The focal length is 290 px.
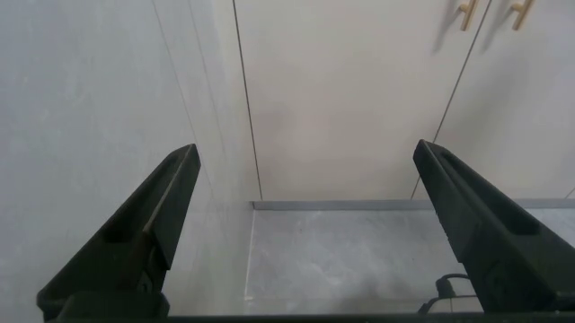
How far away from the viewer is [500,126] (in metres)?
0.63

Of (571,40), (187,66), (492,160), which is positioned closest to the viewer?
(187,66)

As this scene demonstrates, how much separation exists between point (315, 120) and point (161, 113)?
0.39 meters

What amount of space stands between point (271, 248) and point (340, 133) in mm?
385

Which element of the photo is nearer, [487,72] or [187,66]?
[187,66]

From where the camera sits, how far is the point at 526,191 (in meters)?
0.79

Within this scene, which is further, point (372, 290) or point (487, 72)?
point (372, 290)

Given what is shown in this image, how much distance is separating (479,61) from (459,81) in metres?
0.04

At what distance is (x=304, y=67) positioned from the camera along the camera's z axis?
0.53 metres

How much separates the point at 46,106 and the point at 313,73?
44.5cm

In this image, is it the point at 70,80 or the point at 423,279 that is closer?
the point at 70,80

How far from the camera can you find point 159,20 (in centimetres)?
25.6

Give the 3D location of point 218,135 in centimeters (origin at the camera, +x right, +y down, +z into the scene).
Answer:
(-10.9, -4.5, 46.3)

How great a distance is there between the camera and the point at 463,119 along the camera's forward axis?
612mm

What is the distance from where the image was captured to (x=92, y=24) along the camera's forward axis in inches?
6.85

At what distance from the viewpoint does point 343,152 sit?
26.38 inches

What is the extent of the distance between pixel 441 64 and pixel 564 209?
743 mm

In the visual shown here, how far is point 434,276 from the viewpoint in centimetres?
74.6

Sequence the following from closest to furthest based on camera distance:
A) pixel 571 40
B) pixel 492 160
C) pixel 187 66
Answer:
1. pixel 187 66
2. pixel 571 40
3. pixel 492 160

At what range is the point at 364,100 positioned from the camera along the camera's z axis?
1.887 feet

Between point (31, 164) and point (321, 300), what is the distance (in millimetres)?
693

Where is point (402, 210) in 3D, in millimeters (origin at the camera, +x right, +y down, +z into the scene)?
(353, 142, 899)

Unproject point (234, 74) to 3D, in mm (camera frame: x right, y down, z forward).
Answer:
(-96, -165, 537)
